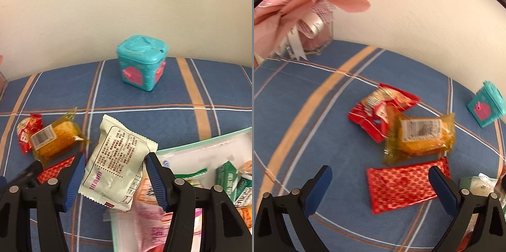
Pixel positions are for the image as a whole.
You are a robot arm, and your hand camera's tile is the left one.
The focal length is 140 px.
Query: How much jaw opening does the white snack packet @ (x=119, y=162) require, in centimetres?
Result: About 4.8 cm.
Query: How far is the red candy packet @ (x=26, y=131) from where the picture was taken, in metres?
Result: About 0.215 m.
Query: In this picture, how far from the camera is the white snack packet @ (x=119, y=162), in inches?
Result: About 4.5 in.
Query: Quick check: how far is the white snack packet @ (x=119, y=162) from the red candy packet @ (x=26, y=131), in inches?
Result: About 7.5 in.
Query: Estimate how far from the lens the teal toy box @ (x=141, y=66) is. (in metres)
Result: About 0.214 m.
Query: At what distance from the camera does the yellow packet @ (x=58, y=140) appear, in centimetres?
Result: About 19.8 cm.
